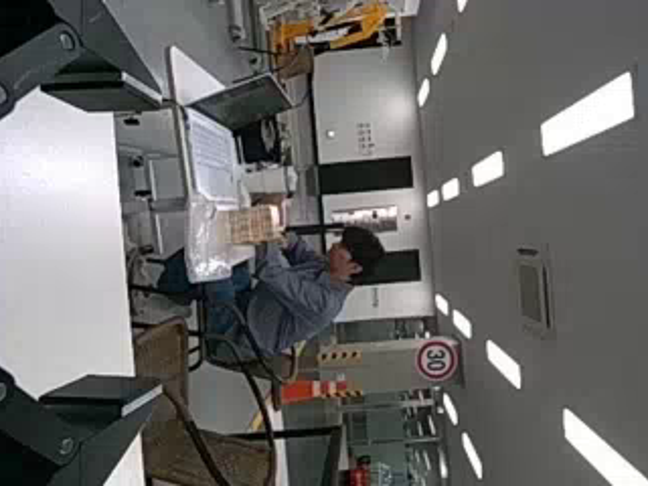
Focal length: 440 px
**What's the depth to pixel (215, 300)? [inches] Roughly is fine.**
72 inches.

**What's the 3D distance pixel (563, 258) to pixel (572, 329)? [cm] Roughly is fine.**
58 centimeters.

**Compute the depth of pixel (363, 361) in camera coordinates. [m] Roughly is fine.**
6.04 meters.

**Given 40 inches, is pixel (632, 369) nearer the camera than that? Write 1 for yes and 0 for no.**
0

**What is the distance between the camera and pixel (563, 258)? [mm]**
3429 millimeters.

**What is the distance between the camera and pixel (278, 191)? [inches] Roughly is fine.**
64 inches.

